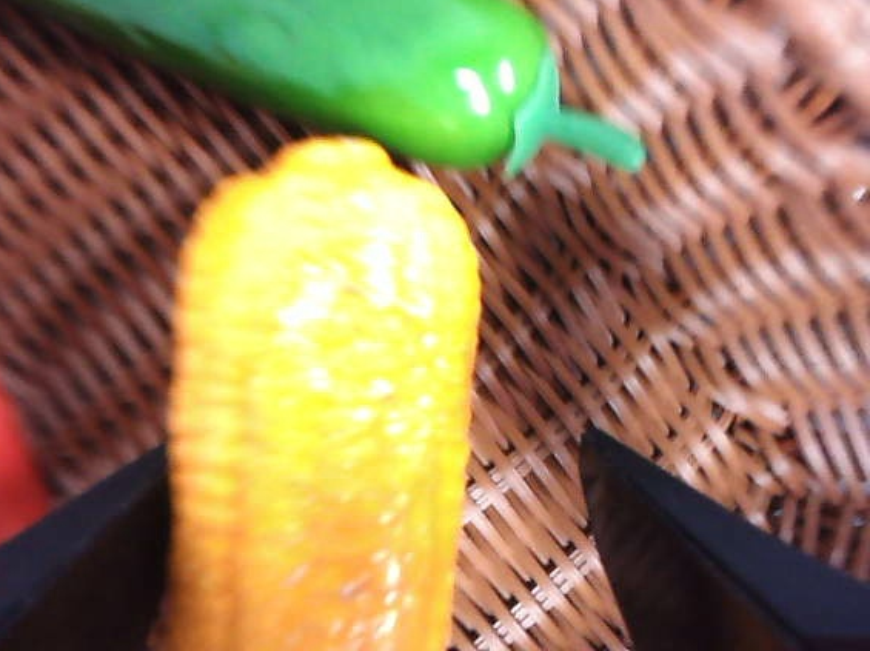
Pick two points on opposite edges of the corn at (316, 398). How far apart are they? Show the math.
Physical size ≈ 4.5 cm
Opposite edges: (171, 389), (471, 408)
Size in the image = √((471 − 171)² + (408 − 389)²) = 301 px
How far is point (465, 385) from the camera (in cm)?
10.4
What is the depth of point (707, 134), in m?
0.117
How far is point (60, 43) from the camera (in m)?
0.148
